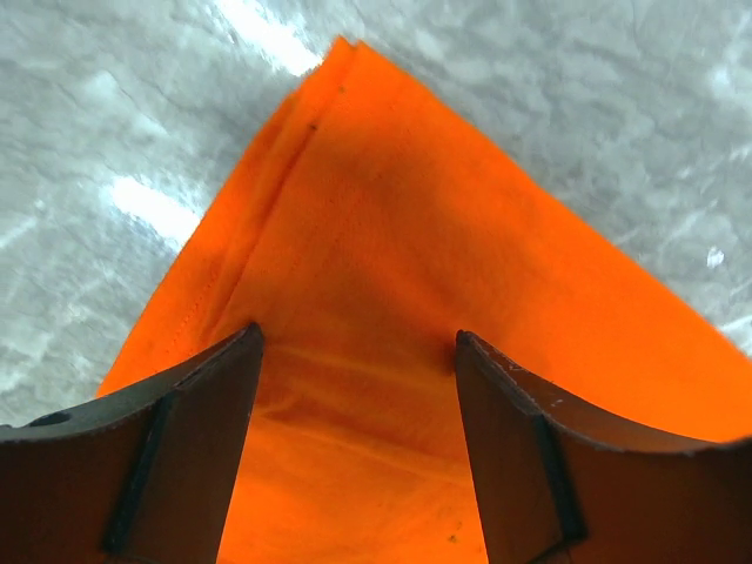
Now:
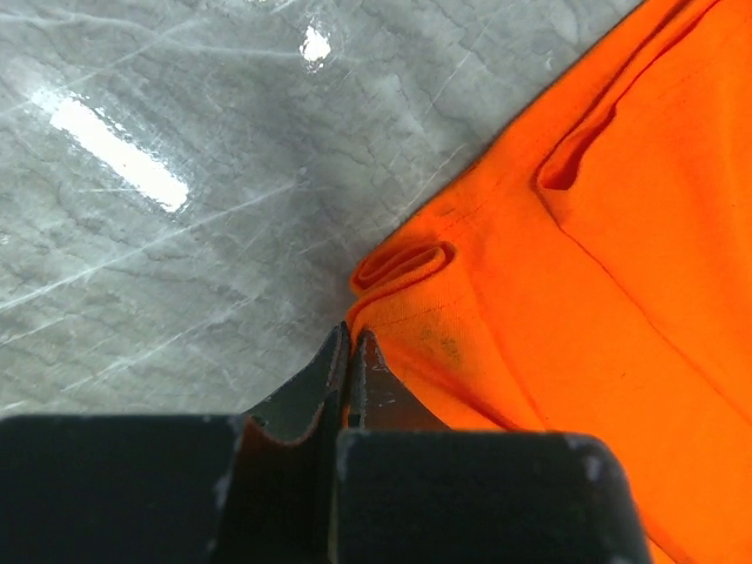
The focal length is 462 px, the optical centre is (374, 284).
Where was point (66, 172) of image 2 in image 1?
out of view
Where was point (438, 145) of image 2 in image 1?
[192, 145]
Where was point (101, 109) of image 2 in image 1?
out of view
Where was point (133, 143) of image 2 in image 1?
out of view
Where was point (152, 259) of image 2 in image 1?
out of view
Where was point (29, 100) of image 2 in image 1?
out of view
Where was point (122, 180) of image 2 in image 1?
out of view
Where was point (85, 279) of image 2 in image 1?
out of view
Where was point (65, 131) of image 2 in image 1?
out of view
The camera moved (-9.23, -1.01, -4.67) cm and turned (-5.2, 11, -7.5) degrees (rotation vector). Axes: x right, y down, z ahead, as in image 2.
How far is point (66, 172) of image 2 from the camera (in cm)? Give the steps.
Match in image 1: out of view, so can't triangulate
Estimated depth ≈ 13.9 cm
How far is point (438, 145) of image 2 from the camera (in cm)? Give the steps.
Match in image 1: (192, 145)
Lens distortion: small
Without the rotation = (192, 145) rotated by (5.2, -11, 7.5) degrees = (97, 49)
Disparity in x = 97 − 438 = -341 px
Pixels from centre = 97 − 374 = -277 px
Depth = (focal length × move right − pixels from centre × move ahead) / disparity = (462 × (-9.23) − (-277) × (-4.67)) / (-341) = (-4264.26 − 1293.59) / (-341) = -5557.85 / (-341) = 16.3 cm
